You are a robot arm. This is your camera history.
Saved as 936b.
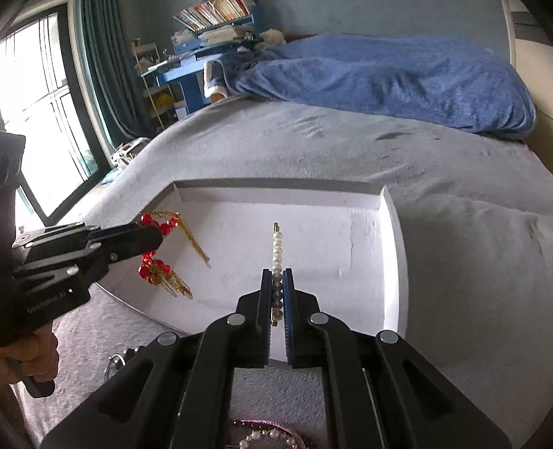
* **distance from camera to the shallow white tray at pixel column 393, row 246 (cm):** 16.9
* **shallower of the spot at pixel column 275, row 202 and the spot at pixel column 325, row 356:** spot at pixel column 325, row 356
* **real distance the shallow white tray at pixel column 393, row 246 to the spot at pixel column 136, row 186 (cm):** 45.7
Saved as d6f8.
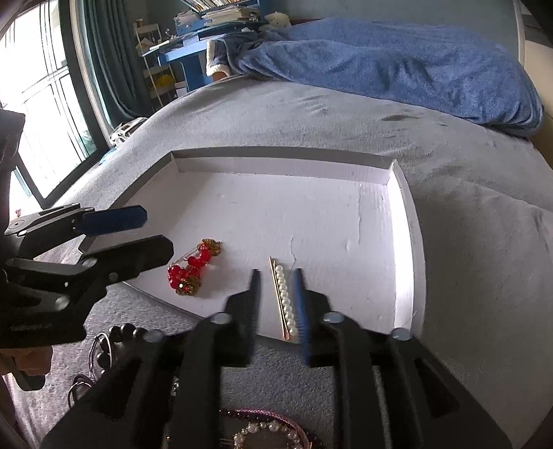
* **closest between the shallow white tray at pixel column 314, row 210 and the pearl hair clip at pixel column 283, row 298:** pearl hair clip
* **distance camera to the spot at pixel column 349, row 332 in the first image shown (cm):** 7.1
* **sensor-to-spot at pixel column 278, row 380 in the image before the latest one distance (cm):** 12.8
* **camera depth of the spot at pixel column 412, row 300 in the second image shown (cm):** 10.9
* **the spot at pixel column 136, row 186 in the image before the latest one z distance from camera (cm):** 38.7
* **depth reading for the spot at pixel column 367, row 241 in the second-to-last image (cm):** 20.8
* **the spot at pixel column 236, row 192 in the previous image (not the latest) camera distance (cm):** 28.1
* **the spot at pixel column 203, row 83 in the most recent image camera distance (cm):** 154.4
